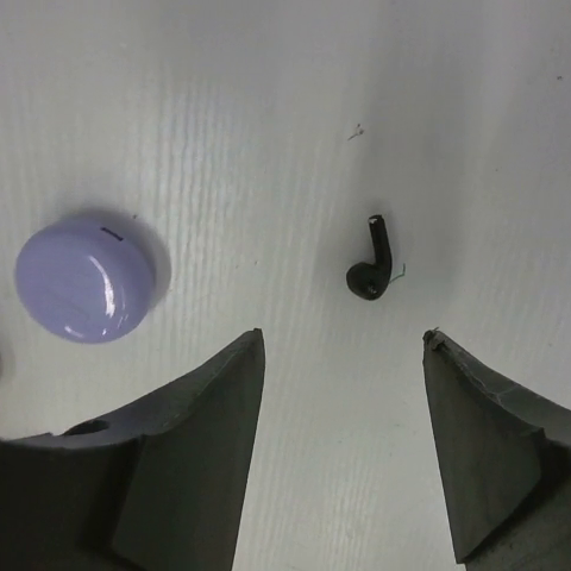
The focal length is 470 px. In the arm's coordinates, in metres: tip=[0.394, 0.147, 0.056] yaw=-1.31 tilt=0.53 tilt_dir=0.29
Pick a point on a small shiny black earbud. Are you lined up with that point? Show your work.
Small shiny black earbud: at (366, 278)
Where the gripper would land: (346, 292)
Gap right in the picture ≈ 0.007 m
Gap up in the picture ≈ 0.008 m
Picture right, in the arm's axes = (cos(yaw), sin(yaw)) = (cos(-1.31), sin(-1.31)) = (0.258, -0.966)
Picture up, in the arm's axes = (-sin(yaw), cos(yaw)) = (0.966, 0.258)
Move = gap right * picture right + gap up * picture up = 0.007 * (0.258, -0.966) + 0.008 * (0.966, 0.258) = (0.010, -0.005) m
Target = tip + move = (0.394, 0.147) + (0.010, -0.005) = (0.404, 0.142) m
Length of the move = sqrt(0.010^2 + (-0.005)^2) = 0.011 m
Lined up (within 0.02 m)? 0.011 < 0.02, so yes
